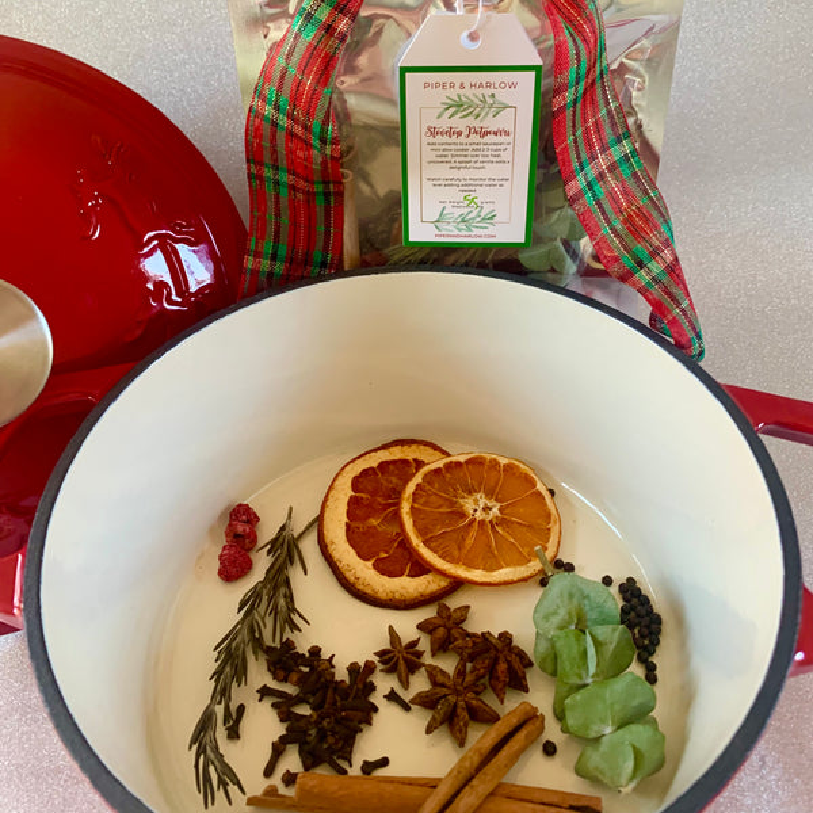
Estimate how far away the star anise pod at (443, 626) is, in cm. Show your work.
Endpoints: (443, 601), (443, 652)
Actual size ≈ 1.9 cm
Size in pixels = 652 - 601 = 51 px
Focal length ≈ 870 px
Depth = focal length * actual size / size in pixels = 870 * 1.9 / 51 = 32.4 cm
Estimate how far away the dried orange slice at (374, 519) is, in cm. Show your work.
Endpoints: (396, 440), (396, 610)
Actual size ≈ 6.8 cm
Size in pixels = 610 - 440 = 170 px
Depth = focal length * actual size / size in pixels = 870 * 6.8 / 170 = 34.8 cm
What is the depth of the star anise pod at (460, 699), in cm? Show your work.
Endpoints: (424, 665), (465, 745)
Actual size ≈ 3.1 cm
Size in pixels = sqrt((465 - 424)^2 + (745 - 665)^2) = 90 px
Depth = focal length * actual size / size in pixels = 870 * 3.1 / 90 = 30.0 cm
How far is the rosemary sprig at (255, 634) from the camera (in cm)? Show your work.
Endpoints: (314, 519), (206, 809)
Actual size ≈ 11.5 cm
Size in pixels = sqrt((314 - 206)^2 + (809 - 519)^2) = 309 px
Depth = focal length * actual size / size in pixels = 870 * 11.5 / 309 = 32.4 cm
